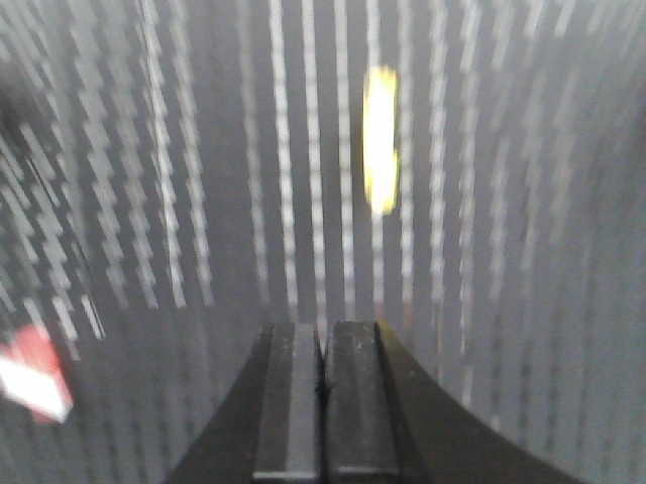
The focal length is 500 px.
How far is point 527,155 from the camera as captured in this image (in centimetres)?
26.3

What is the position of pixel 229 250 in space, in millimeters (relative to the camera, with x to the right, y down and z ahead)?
(-52, 14, 279)

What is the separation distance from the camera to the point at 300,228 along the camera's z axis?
0.274 meters

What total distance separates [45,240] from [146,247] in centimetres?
5.6

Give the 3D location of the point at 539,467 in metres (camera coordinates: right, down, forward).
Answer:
(0.027, 0.030, 0.062)

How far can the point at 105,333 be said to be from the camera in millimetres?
292

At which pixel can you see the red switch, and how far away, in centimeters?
(35, 375), 29.5 centimeters

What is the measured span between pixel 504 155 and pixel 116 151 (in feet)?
0.673

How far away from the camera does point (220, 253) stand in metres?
0.279

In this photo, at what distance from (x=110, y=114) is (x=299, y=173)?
104mm

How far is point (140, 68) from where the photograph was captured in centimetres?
26.0

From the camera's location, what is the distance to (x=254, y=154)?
266 mm

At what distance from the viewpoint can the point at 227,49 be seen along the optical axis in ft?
0.844

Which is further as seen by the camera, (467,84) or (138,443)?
(138,443)

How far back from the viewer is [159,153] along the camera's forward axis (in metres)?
0.268

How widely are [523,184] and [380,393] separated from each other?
209 millimetres

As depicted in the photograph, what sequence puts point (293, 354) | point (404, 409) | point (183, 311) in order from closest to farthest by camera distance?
1. point (404, 409)
2. point (293, 354)
3. point (183, 311)

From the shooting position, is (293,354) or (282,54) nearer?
(293,354)
